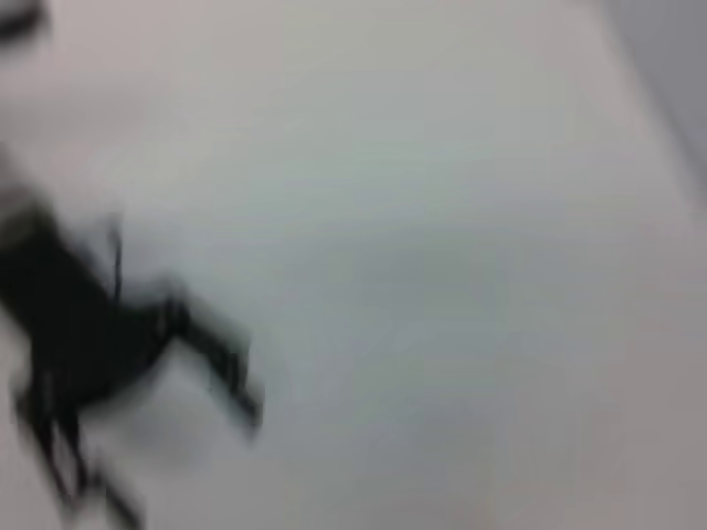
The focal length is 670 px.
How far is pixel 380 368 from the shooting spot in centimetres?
41.9

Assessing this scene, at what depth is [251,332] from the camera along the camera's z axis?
422 millimetres

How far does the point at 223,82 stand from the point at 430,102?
17.2 cm

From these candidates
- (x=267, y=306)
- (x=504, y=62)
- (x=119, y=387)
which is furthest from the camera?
(x=504, y=62)

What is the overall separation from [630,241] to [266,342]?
284 millimetres

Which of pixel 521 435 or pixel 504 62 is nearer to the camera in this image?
pixel 521 435

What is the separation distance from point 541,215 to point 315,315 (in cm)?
19.7

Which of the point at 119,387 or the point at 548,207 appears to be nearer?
the point at 119,387

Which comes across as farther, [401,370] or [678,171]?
[678,171]

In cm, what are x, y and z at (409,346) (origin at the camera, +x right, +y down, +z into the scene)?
(3.1, 5.1, 43.1)

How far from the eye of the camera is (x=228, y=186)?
488 mm

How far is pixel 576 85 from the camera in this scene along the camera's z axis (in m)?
0.604

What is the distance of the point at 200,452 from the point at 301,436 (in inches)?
2.22

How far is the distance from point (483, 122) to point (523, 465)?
292 mm

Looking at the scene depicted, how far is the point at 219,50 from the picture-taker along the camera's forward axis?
1.868ft

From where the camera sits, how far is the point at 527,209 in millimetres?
513

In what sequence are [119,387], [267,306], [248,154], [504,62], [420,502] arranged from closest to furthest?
[119,387] < [420,502] < [267,306] < [248,154] < [504,62]

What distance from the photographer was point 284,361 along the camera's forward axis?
413 millimetres

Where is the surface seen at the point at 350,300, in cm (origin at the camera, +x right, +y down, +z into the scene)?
(-0.7, 2.3, 44.5)

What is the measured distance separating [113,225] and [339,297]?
161mm

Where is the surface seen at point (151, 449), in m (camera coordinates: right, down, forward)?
(-0.115, 0.101, 0.372)

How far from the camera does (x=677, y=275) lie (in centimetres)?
49.5

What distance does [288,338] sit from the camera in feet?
1.388
